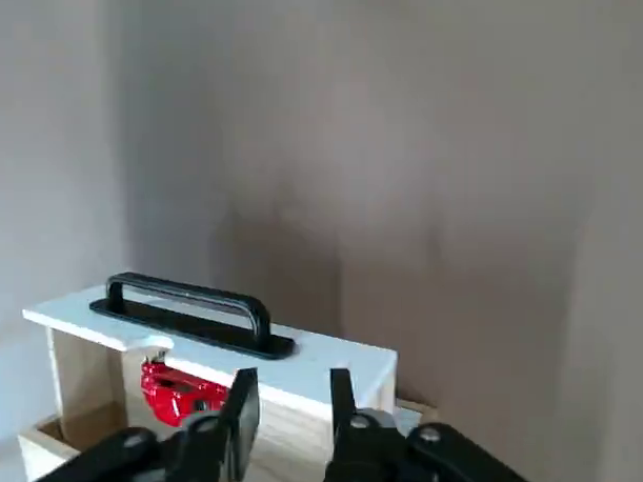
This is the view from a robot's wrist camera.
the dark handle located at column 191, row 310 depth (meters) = 0.334
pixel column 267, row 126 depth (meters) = 0.422
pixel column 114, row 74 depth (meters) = 0.513
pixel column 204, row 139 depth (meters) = 0.465
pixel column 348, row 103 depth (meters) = 0.376
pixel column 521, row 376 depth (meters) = 0.354
